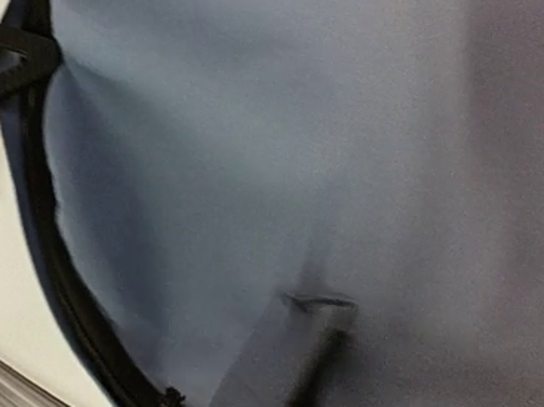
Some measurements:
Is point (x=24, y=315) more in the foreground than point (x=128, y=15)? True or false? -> False
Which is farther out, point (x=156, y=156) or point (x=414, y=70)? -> Point (x=156, y=156)
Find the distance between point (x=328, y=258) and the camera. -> Approximately 15.6 centimetres
